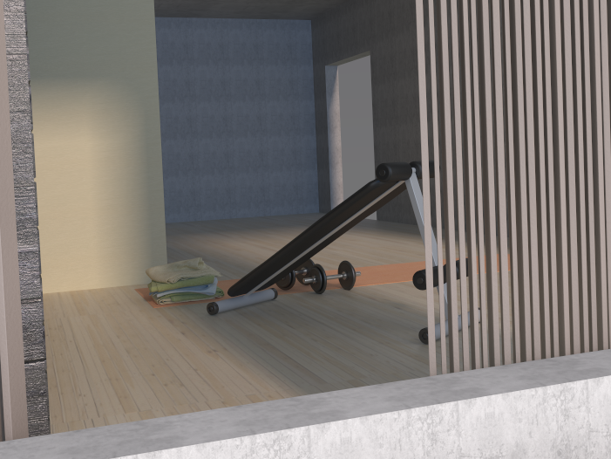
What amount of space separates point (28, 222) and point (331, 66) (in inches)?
354

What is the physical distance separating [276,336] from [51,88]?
2.44m

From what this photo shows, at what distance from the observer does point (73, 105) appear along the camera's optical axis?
4.89 meters

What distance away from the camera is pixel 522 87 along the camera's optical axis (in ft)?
6.21

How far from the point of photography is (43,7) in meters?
4.78

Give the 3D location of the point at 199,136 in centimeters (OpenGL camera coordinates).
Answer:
(-146, 127, -1051)

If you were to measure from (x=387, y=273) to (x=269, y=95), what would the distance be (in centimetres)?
618

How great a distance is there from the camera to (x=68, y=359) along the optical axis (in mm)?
3184

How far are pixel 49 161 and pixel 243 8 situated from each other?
563cm

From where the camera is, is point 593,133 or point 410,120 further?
point 410,120

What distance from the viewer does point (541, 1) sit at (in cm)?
192

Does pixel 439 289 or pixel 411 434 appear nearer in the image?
pixel 411 434

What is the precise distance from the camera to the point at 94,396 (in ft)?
8.74

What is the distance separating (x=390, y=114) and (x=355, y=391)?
24.3 feet

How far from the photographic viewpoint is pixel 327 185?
10853 mm

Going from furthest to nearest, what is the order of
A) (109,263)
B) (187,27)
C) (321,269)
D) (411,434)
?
1. (187,27)
2. (109,263)
3. (321,269)
4. (411,434)

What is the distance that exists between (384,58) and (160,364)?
6554mm

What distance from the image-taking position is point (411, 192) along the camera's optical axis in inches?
135

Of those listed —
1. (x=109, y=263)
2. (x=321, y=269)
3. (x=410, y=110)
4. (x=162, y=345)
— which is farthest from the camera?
(x=410, y=110)

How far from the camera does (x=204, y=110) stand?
10.5 metres

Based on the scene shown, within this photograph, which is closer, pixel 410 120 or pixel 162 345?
pixel 162 345

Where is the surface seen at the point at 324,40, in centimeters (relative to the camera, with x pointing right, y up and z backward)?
(26, 260, -1055)

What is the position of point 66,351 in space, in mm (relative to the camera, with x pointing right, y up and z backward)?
(-1030, -523, -3337)
